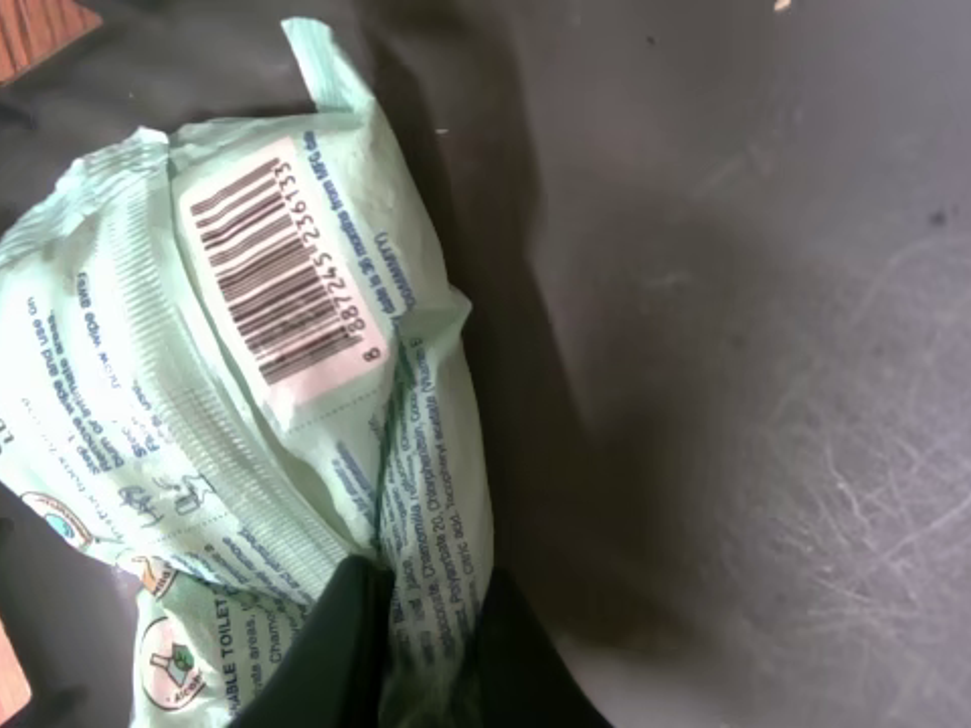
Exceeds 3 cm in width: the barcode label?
No
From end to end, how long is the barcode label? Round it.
About 3 cm
